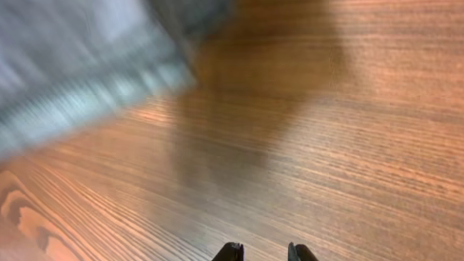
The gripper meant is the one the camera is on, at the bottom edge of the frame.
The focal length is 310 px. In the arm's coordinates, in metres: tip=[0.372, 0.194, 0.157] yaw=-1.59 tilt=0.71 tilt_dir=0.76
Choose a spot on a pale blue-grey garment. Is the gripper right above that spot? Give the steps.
Pale blue-grey garment: at (142, 21)
Spot straight below the gripper: (377, 200)
Error right in the image ≈ -0.095 m
Error up in the image ≈ 0.106 m
Image right, in the arm's axes = (cos(yaw), sin(yaw)) = (cos(-1.59), sin(-1.59)) = (-0.019, -1.000)
Image up, in the arm's axes = (-sin(yaw), cos(yaw)) = (1.000, -0.019)
Move = error right × image right + error up × image up = -0.095 × (-0.019, -1.000) + 0.106 × (1.000, -0.019) = (0.108, 0.093) m
New position = tip + move = (0.372, 0.194) + (0.108, 0.093) = (0.480, 0.287) m
Length of the move = √(0.108² + 0.093²) = 0.143 m
Lined up (within 0.02 m)? 0.143 ≥ 0.02, so no
